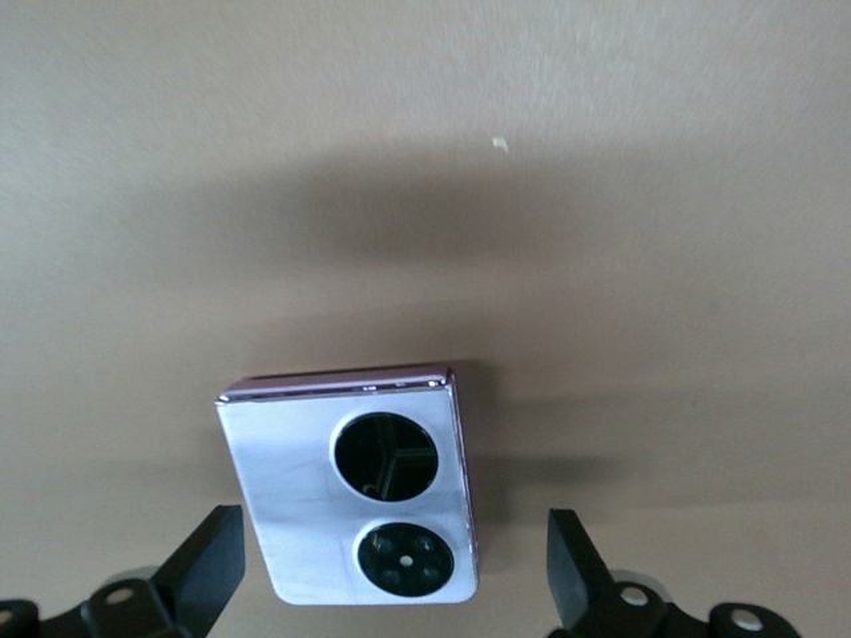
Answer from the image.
Tell me how to nudge the arm so it's aiming right at the phone. (in centimeters) Positive means right and down. (-1.3, -2.2)
the depth at the phone in centimeters? 15.2
